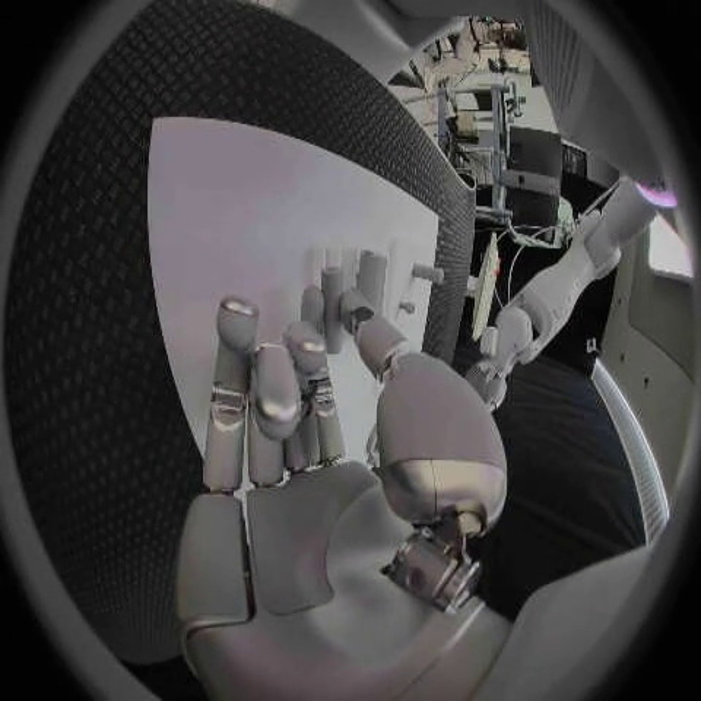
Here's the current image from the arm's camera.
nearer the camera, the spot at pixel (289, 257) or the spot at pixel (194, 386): the spot at pixel (194, 386)
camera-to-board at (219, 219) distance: 3.7 inches
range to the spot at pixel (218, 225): 3.8 inches
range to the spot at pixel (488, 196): 52.6 inches
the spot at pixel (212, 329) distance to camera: 4.4 inches
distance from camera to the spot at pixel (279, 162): 4.2 inches
